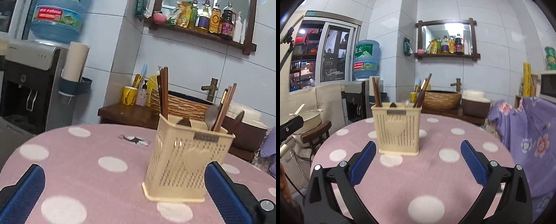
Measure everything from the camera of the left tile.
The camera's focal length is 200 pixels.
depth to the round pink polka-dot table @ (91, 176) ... 382 mm
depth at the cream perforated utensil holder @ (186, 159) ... 335 mm
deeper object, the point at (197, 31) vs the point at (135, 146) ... The point at (197, 31)
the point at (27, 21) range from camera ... 899 mm
